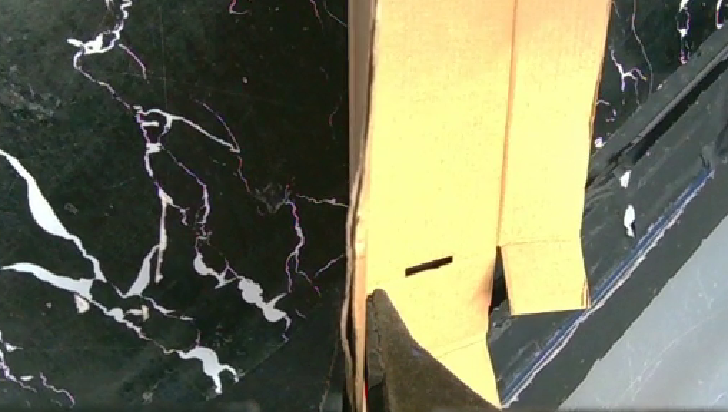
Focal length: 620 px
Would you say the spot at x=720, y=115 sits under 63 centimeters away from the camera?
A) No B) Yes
B

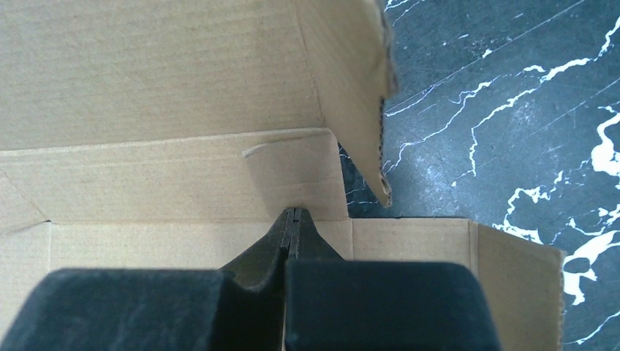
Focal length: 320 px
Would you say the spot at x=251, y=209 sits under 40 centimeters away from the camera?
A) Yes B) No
A

